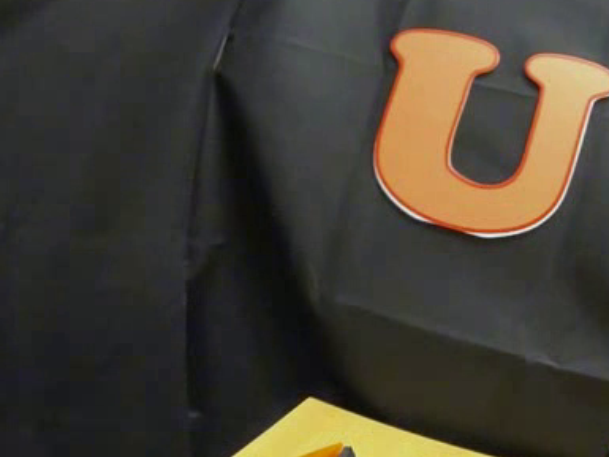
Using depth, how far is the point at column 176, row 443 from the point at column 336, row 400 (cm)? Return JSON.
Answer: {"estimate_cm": 35.0}
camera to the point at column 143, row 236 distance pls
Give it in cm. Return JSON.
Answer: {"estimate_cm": 77.0}
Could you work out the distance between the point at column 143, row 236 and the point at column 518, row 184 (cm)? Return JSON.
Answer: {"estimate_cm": 55.9}
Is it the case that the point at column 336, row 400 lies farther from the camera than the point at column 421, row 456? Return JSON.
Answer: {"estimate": true}
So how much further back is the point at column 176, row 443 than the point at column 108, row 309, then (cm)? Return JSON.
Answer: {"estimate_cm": 11.8}
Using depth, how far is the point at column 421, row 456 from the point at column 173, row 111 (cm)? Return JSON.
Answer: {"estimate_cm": 67.0}
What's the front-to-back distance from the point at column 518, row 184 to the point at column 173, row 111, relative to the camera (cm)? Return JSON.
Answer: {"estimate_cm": 14.2}
